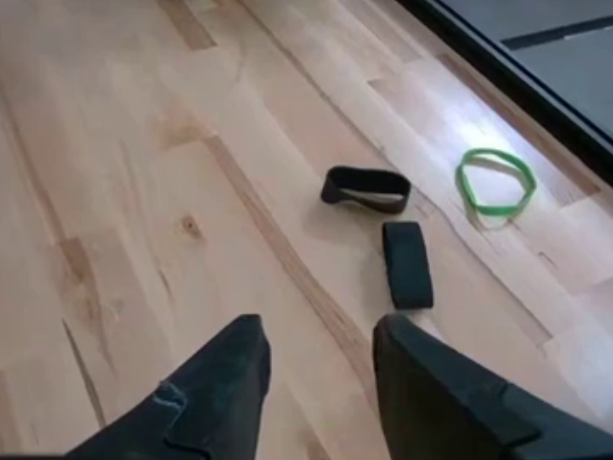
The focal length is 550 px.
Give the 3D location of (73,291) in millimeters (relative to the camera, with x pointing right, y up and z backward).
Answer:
(-123, -32, -286)

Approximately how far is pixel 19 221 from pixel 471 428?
0.31 meters

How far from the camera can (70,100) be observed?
37.9 cm

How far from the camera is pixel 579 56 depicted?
7.068 feet

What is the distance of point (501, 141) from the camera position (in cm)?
40.9

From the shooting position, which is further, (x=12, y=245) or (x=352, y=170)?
(x=352, y=170)

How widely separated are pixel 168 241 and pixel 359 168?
123 mm

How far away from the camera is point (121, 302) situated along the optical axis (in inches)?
11.23

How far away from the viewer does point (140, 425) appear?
0.203ft

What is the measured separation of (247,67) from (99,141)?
133 mm

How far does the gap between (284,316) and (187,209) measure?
0.301ft

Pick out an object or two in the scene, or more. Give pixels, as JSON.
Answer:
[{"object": "green band", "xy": [494, 180]}]

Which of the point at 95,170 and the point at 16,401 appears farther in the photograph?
the point at 95,170

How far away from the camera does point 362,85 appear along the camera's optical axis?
43.3 cm

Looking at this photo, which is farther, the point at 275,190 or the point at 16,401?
the point at 275,190

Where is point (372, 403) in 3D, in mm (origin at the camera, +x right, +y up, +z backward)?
(32, -85, -270)

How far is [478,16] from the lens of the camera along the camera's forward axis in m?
2.27

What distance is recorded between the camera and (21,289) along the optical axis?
0.925 feet
